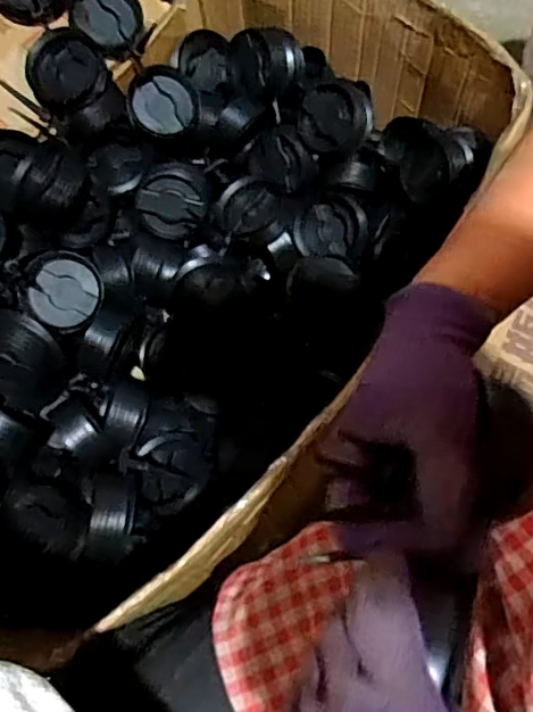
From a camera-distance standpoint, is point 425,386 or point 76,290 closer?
point 425,386

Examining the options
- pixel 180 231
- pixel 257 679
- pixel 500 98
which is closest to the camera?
pixel 257 679

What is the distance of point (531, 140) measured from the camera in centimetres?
33.1

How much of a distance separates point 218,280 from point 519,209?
385 mm

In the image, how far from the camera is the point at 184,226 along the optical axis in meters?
0.660

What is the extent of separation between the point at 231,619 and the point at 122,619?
78 mm

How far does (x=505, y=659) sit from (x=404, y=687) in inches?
5.35

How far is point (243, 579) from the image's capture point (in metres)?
0.449

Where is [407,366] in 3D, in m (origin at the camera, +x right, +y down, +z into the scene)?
(0.066, 0.005, 0.304)

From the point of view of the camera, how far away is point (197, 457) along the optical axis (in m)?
0.642

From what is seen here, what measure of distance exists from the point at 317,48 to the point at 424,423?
55.9 centimetres

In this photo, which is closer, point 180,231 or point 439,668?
point 439,668

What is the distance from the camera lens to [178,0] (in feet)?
2.305

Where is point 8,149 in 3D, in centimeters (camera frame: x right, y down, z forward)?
(-24.3, -19.6, 61.7)

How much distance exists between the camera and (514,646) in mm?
322

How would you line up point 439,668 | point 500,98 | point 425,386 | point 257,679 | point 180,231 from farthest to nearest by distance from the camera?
point 180,231 → point 500,98 → point 257,679 → point 425,386 → point 439,668

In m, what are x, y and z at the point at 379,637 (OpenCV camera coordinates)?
(0.040, 0.099, 0.234)

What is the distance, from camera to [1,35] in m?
0.646

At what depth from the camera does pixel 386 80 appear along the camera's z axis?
0.690 meters

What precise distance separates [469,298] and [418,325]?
35 millimetres

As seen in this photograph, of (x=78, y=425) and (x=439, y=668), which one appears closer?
(x=439, y=668)

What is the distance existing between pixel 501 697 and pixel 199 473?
361 mm

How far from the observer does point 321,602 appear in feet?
1.298
